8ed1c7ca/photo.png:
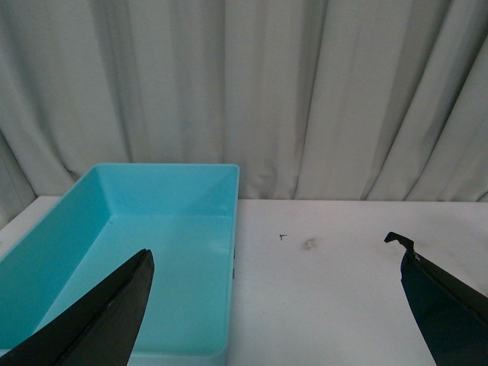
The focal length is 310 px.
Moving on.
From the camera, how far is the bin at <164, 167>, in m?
0.498
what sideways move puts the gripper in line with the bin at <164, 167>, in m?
left by 0.138
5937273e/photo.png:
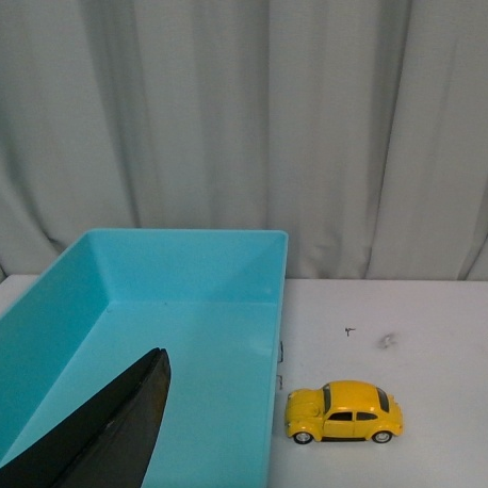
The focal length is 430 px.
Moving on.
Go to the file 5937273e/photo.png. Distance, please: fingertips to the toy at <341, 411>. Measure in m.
0.284
